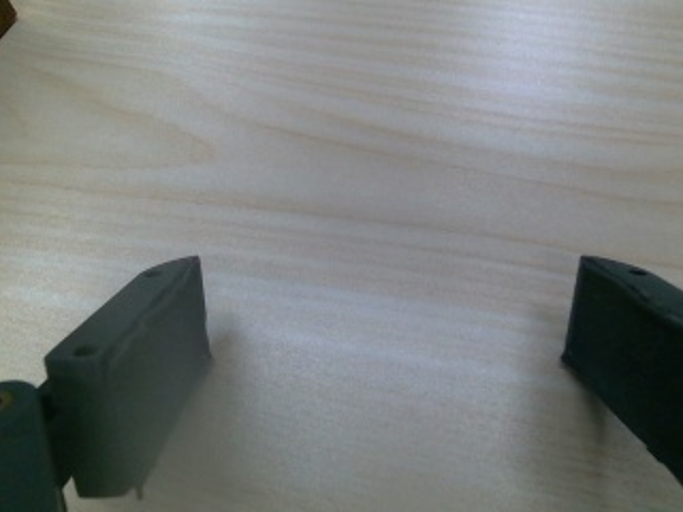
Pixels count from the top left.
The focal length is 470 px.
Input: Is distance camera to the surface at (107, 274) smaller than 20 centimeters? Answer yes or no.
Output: Yes
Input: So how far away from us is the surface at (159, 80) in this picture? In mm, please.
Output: 147 millimeters
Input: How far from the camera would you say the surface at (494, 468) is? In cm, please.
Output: 9.5 centimeters
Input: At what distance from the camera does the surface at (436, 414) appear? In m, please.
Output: 0.100 meters
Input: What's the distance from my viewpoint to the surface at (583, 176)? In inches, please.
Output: 5.0 inches
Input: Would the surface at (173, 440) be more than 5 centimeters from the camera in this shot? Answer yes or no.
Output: Yes
